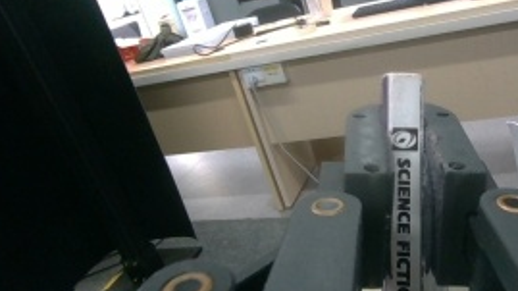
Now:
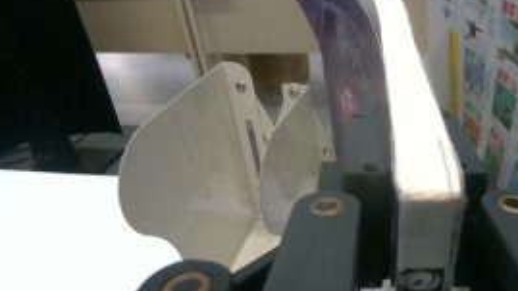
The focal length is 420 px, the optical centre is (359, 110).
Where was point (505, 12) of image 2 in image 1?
out of view
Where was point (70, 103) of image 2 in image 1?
[151, 209]
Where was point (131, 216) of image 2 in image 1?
out of view
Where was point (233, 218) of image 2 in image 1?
out of view
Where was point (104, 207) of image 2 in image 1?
out of view
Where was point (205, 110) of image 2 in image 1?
out of view
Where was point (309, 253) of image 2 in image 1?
on the gripper
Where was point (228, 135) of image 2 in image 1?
out of view
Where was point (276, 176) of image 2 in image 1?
out of view
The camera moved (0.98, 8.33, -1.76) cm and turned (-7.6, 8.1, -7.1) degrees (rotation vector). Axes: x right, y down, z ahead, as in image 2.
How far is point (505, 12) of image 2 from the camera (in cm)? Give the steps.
Same point in image 1: out of view, so can't triangulate
Depth ≈ 20.0 cm
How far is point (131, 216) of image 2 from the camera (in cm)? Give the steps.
Same point in image 1: out of view, so can't triangulate
Depth ≈ 25.1 cm
